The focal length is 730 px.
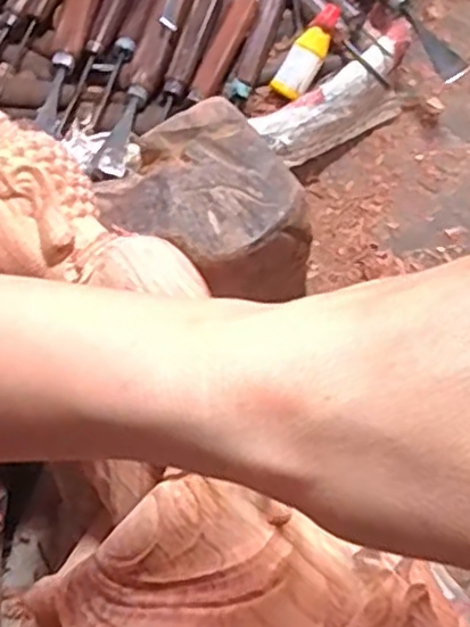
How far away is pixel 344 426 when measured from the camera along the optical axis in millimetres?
137

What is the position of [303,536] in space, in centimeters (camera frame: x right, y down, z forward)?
(2.4, 7.9, 27.1)

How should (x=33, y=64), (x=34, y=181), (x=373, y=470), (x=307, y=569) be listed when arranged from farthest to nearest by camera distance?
(x=33, y=64) > (x=34, y=181) > (x=307, y=569) > (x=373, y=470)

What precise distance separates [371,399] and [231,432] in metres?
0.029

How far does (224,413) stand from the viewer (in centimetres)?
14.8

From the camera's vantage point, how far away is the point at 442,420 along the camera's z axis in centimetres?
12.7

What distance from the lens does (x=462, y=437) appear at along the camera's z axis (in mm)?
125

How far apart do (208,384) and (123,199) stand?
0.820ft

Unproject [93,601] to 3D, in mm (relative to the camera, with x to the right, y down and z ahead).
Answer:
(-49, 99, 263)

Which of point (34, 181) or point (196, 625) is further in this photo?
point (34, 181)

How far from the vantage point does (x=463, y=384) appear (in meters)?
0.127

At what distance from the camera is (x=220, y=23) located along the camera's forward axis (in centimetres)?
52.4

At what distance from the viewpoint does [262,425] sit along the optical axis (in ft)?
0.478

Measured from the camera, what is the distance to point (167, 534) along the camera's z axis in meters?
0.258

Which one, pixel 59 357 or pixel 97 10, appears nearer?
pixel 59 357

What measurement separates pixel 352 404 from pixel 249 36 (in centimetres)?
45.3

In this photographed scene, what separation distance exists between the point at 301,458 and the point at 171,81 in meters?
0.416

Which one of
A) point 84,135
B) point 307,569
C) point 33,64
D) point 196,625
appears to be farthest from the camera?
point 33,64

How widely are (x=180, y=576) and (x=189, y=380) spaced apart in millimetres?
127

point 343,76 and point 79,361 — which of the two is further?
point 343,76

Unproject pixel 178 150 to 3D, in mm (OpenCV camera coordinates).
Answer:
(-31, -89, 394)

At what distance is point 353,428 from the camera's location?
0.446ft
